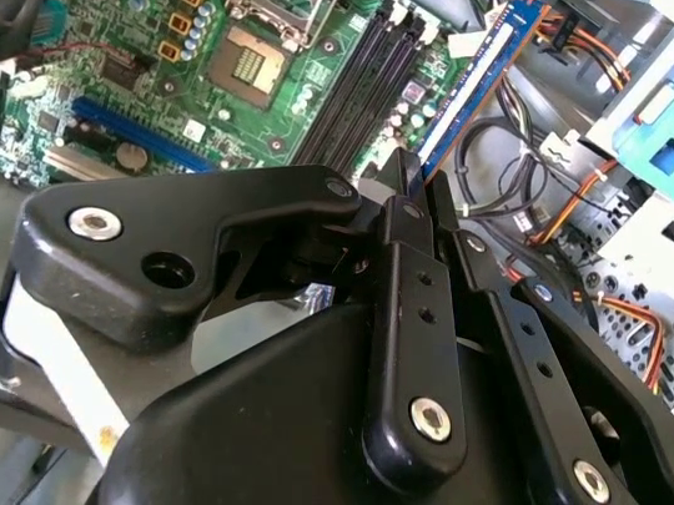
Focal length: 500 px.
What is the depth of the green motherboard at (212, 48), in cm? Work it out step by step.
Physical size ≈ 19.1 cm
Edge pixels: (40, 45), (351, 52)
Size in the image = √((351 − 40)² + (52 − 45)²) = 311 px
Distance = focal length × physical size ÷ size in the image = 500 × 19.1 ÷ 311 = 30.7 cm
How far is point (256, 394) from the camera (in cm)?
6.2
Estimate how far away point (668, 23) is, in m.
0.167
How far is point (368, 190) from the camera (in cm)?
13.4
